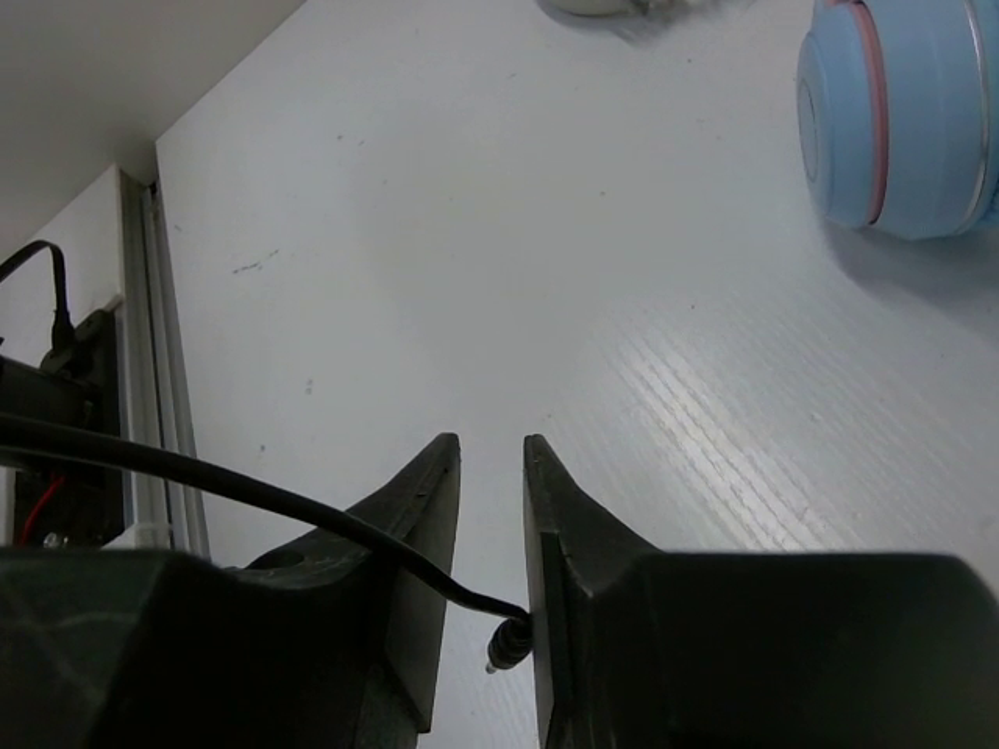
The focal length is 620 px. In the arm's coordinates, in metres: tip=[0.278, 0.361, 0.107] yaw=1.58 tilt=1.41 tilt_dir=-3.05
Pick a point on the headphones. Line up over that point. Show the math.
Headphones: at (896, 74)
Going straight down, the gripper lands at: (608, 532)
Gap right in the picture ≈ 0.112 m
Gap up in the picture ≈ 0.090 m
Picture right, in the arm's axes = (cos(yaw), sin(yaw)) = (cos(1.58), sin(1.58)) = (-0.009, 1.000)
Picture up, in the arm's axes = (-sin(yaw), cos(yaw)) = (-1.000, -0.009)
Move = gap right * picture right + gap up * picture up = 0.112 * (-0.009, 1.000) + 0.090 * (-1.000, -0.009) = (-0.091, 0.111) m
Target = tip + move = (0.278, 0.361) + (-0.091, 0.111) = (0.187, 0.472) m
Length of the move = sqrt((-0.091)^2 + 0.111^2) = 0.144 m
Lined up before moving (within 0.02 m)? 0.144 >= 0.02, so no
